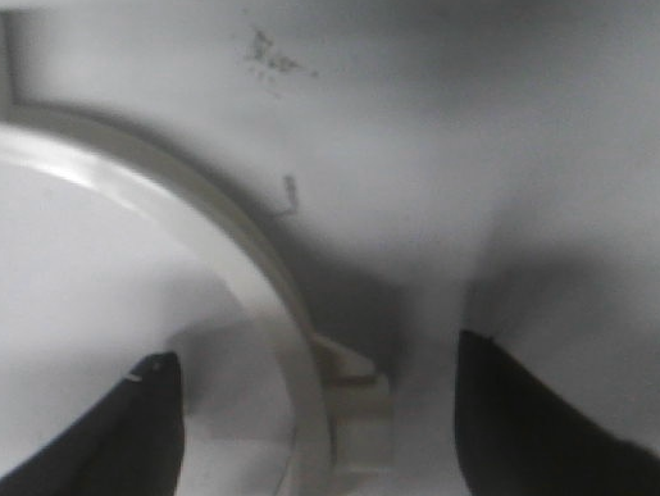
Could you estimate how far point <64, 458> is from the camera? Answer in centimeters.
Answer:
about 8.0 cm
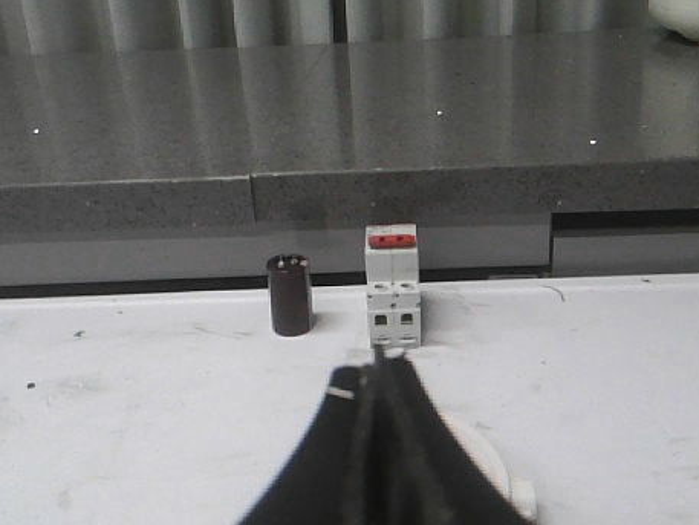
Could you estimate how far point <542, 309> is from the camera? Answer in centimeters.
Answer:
about 54.6 cm
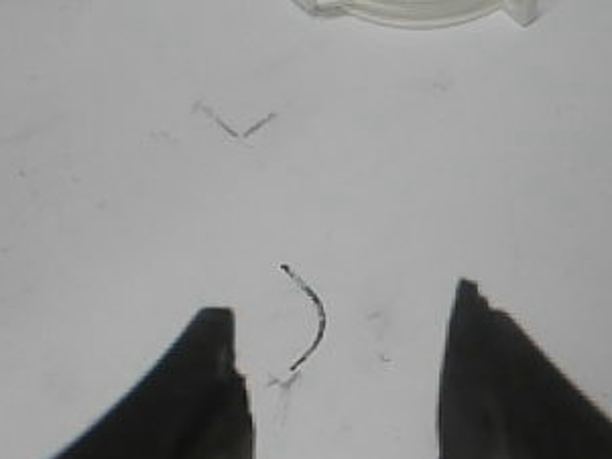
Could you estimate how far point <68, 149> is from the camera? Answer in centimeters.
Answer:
about 41.4 cm
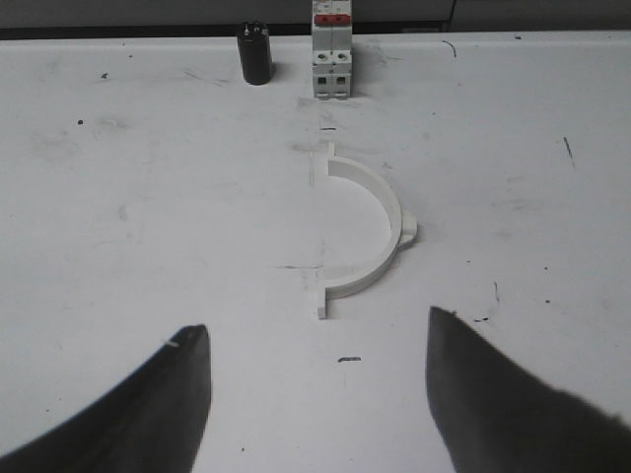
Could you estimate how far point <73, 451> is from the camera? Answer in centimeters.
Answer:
about 6.7 cm
